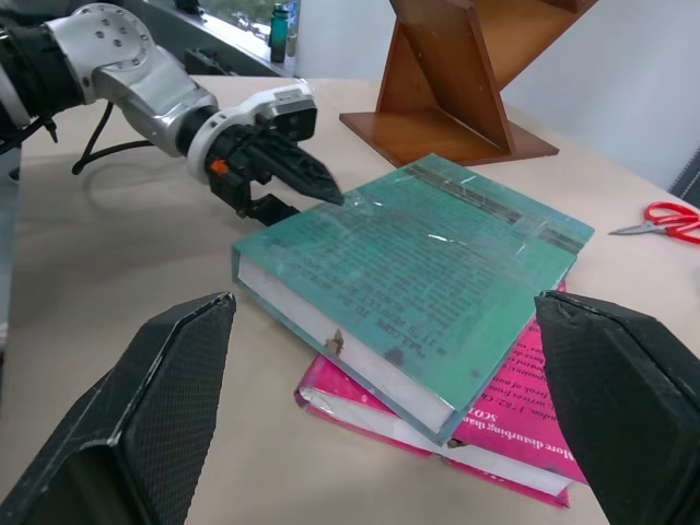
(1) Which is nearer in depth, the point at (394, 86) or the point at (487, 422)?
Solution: Of the point at (394, 86) and the point at (487, 422), the shallower in depth is the point at (487, 422).
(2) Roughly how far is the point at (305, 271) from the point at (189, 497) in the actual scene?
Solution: The straight-line distance between the point at (305, 271) and the point at (189, 497) is 18.9cm.
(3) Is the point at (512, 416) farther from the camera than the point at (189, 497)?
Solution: Yes
